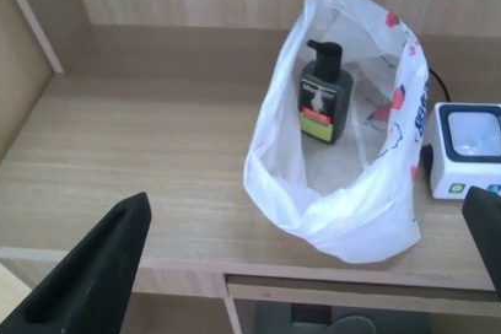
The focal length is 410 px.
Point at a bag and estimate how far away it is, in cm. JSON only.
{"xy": [339, 174], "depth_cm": 51.5}
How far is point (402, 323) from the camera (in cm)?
109.8
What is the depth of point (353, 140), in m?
0.545
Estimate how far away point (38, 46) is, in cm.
61.2
